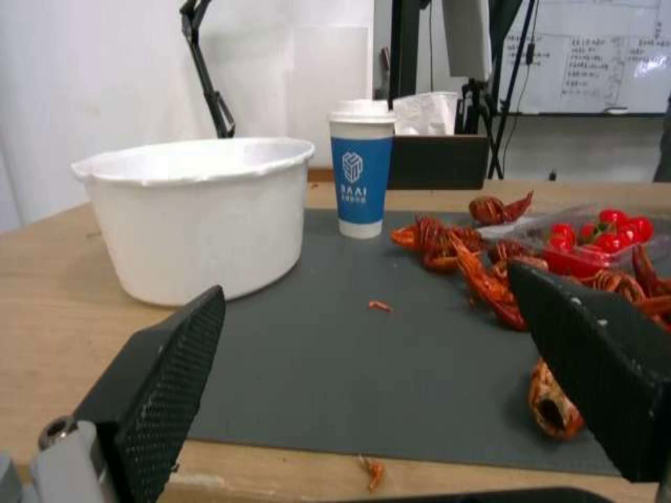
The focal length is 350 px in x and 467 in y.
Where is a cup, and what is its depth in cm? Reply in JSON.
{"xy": [362, 123], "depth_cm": 38.1}
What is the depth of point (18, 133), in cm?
81.7
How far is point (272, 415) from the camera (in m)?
0.197
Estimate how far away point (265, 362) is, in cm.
23.5
